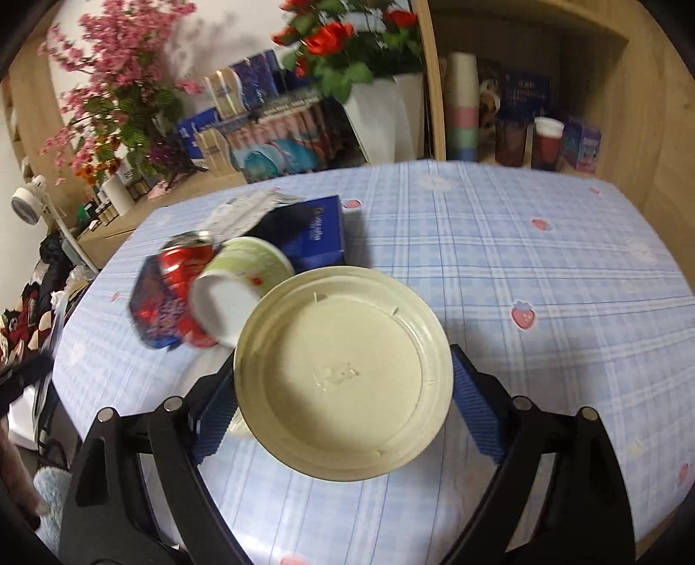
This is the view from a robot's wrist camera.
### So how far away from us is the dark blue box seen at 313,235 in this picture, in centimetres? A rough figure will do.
27 cm

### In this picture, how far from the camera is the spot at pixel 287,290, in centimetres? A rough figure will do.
12 cm

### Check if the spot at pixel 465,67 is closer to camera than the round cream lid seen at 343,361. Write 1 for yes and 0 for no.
0

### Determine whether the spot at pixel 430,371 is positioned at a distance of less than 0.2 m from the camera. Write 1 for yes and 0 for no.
1

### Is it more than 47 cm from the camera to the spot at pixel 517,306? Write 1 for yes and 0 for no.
0

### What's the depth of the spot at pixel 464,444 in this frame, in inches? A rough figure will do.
6 in

